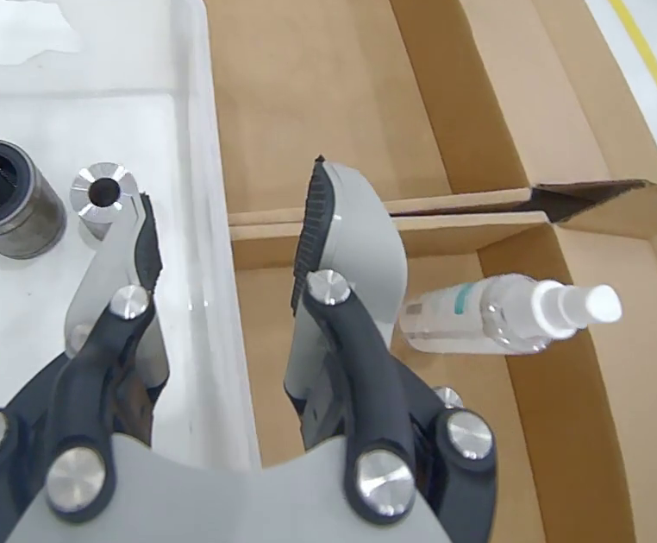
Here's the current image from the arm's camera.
Q1. Find the distance between point [78, 27] and the camera.
[1] 8.2 inches
[2] 3.2 inches
[3] 5.1 inches
[4] 2.0 inches
A1. 1

Q2. How much farther off is point [647, 504] than the smaller silver plug near [105, 193]?
[1] 2.3 inches
[2] 4.5 inches
A2. 1

Q3. Who is nearer to the camera, point [136, 327] or point [508, 115]?
[1] point [508, 115]
[2] point [136, 327]
A3. 2

